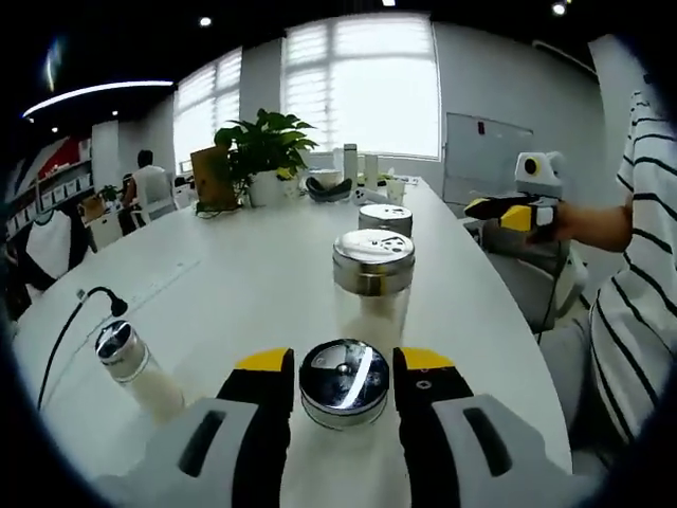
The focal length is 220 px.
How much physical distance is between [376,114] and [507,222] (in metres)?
2.20

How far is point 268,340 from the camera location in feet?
0.70

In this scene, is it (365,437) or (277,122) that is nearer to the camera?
(365,437)

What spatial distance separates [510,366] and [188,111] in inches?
168.81

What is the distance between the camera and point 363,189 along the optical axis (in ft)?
2.42

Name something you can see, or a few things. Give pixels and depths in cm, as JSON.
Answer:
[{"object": "white table", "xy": [243, 275], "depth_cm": 33.1}]

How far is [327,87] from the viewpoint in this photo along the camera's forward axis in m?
1.91

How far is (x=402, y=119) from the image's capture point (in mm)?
1880

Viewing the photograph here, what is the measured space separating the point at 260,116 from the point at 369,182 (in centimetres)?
56.2

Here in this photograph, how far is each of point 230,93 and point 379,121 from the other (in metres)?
2.12

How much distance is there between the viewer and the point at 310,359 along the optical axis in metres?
0.10

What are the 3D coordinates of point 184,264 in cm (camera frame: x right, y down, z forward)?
(-32.4, 2.6, 36.1)

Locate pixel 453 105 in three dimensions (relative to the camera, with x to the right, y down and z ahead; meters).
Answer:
(1.035, -1.404, 1.623)

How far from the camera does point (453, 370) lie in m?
0.07

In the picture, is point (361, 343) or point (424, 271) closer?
point (361, 343)

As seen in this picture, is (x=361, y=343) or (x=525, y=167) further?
(x=525, y=167)

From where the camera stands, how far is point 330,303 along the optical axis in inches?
10.79

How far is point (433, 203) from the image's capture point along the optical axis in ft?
2.59
